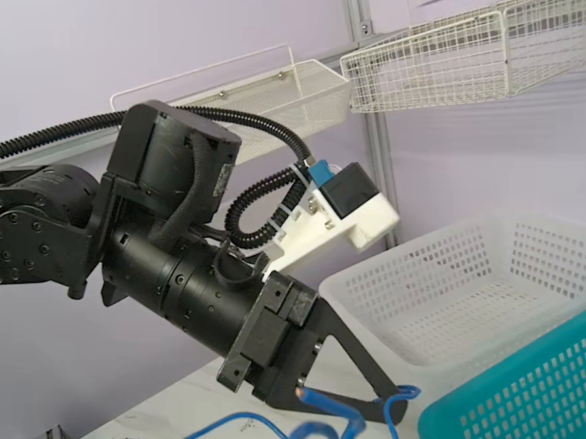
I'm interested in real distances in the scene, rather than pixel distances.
The point at (81,434) and the point at (578,19) are 89 centimeters apart.
The point at (162,36) and the point at (527,146) are 57 centimeters apart.
The point at (566,43) and the point at (573,169) are 16 centimeters apart.
